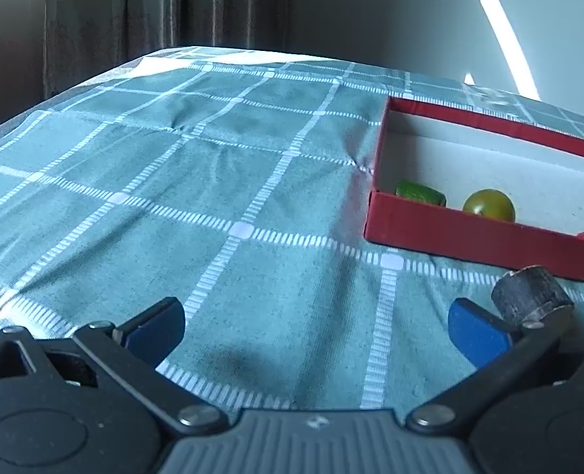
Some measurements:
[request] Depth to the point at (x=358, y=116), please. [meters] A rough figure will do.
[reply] 0.39 m.
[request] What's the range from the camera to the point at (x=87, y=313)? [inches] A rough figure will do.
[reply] 7 in.
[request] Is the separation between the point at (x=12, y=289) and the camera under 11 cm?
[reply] No.
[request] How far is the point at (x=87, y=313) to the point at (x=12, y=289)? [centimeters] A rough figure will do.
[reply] 5 cm.
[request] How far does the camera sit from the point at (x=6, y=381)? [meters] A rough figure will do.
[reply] 0.06 m.
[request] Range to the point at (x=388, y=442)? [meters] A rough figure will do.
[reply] 0.06 m.
